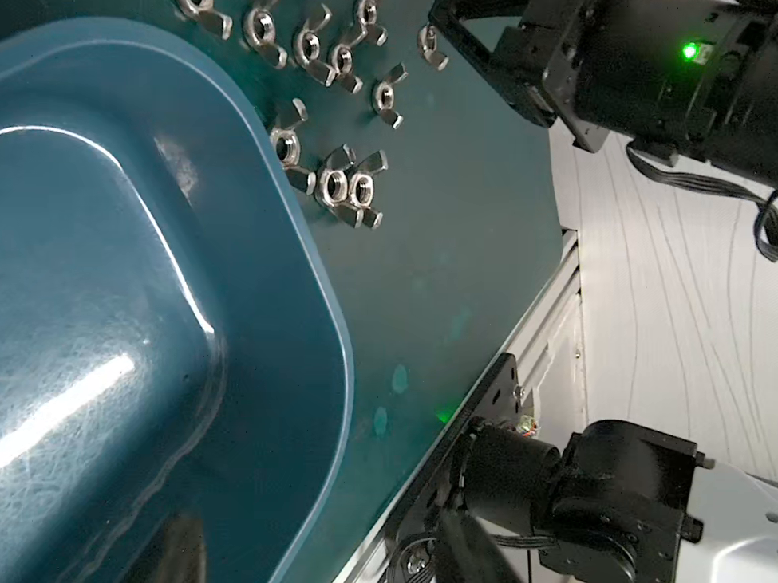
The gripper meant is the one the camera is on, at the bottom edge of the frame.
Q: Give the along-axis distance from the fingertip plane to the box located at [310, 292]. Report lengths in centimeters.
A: 9.6 cm
